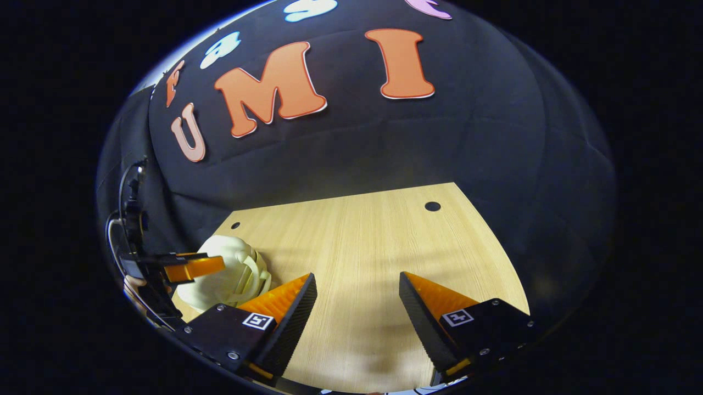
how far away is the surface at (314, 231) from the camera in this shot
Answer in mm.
586
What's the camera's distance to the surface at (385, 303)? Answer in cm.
32.2
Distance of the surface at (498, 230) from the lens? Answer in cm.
57.7
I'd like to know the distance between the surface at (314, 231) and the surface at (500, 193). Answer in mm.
745
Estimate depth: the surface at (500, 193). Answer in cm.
52.7
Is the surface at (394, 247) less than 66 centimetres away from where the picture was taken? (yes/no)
Yes
